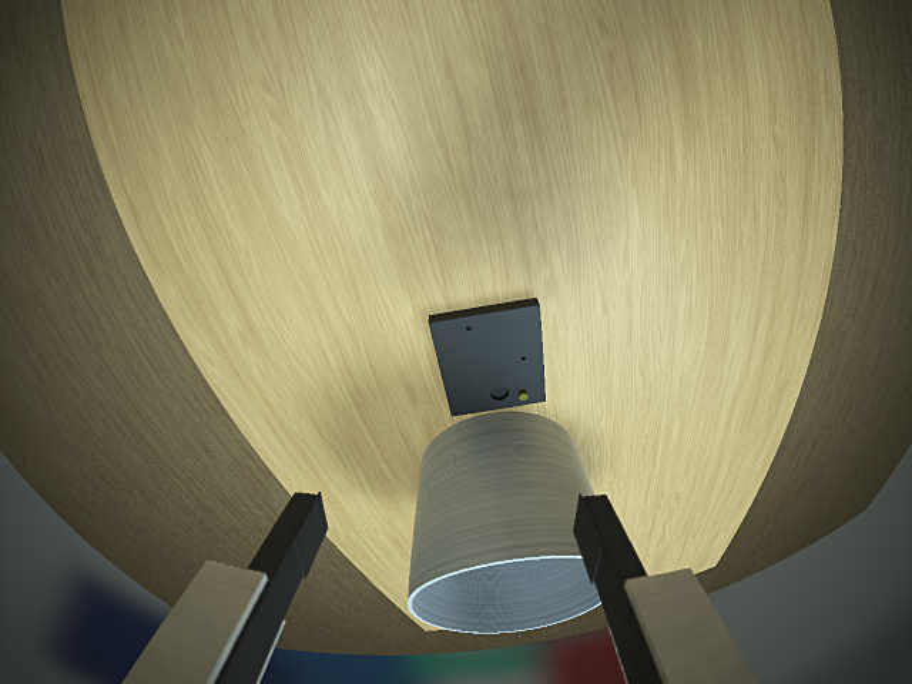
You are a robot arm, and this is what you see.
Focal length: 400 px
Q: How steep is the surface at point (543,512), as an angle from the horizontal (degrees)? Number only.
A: 88
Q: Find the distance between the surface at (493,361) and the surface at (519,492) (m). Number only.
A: 0.115
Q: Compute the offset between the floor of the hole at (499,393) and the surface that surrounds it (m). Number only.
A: 0.005
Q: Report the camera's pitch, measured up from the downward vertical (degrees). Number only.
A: 32
